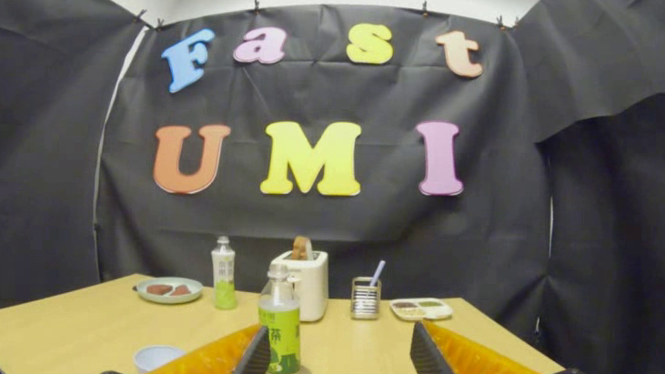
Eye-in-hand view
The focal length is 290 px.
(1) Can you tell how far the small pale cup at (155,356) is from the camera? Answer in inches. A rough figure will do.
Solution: About 10 inches.
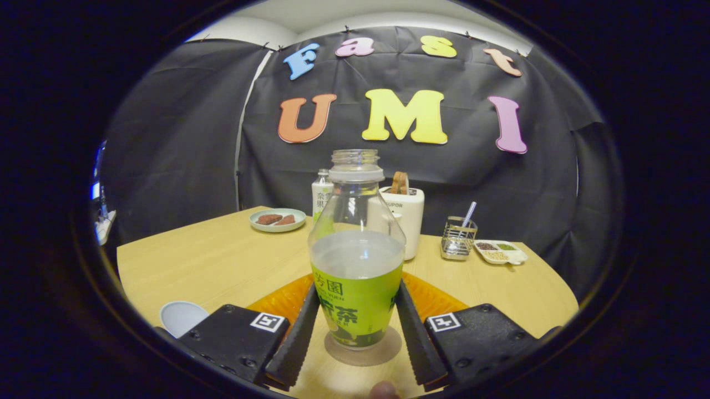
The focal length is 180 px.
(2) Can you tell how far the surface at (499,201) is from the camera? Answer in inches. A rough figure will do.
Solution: About 19 inches.
